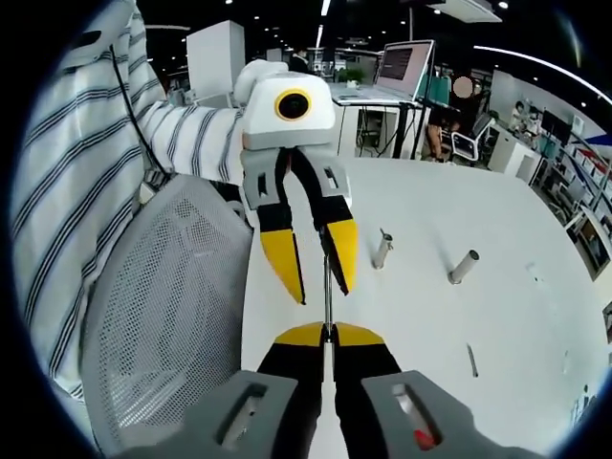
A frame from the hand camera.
The 3D distance between the spot at <245, 352> and the spot at <412, 134> comes to eighty-six inches.
The 3D distance between the spot at <438, 244> and the spot at <253, 92> comes to fourteen inches.
The 3D distance between the spot at <187, 207> and the spot at <404, 179> comes to nineteen inches.
In camera coordinates, the spot at <245, 352> has a depth of eight inches.
Measured from the camera, the spot at <187, 207> is ten inches away.
